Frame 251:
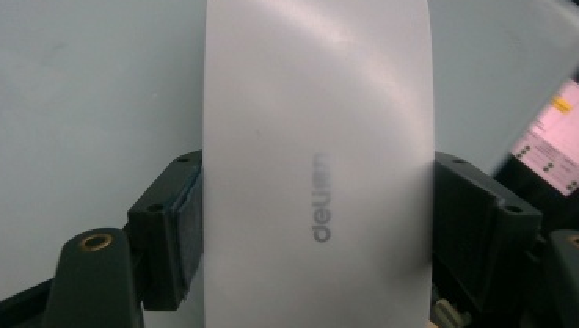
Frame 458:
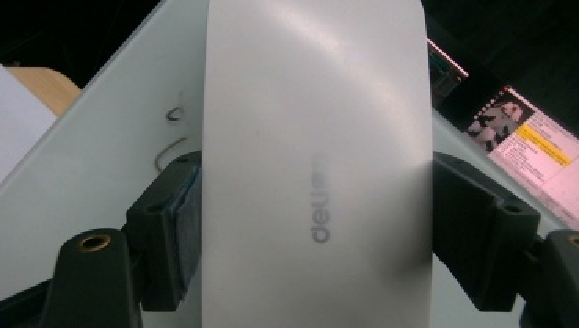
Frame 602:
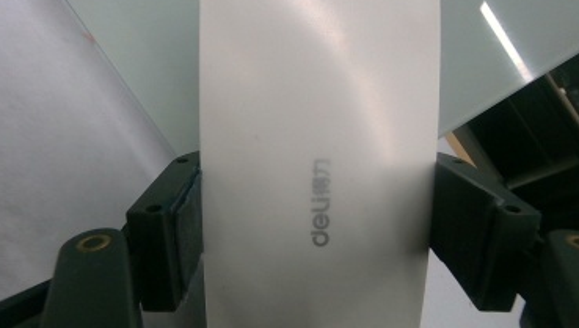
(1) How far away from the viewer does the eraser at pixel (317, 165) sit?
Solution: Depth: 8.9 cm.
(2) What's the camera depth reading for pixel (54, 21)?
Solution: Approximately 14.1 cm.
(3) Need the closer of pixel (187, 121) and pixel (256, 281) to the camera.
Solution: It's pixel (256, 281).
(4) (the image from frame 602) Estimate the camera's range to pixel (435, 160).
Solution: The camera is 9.3 cm from pixel (435, 160).
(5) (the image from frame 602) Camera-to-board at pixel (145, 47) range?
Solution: About 14.1 cm from the camera.
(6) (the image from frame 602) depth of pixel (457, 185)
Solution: Somewhere near 8.5 cm.
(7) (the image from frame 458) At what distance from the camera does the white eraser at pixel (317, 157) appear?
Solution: About 9.1 cm.
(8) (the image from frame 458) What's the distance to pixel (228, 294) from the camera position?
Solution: About 9.0 cm from the camera.
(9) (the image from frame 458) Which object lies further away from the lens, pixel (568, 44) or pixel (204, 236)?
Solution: Pixel (568, 44) is more distant.
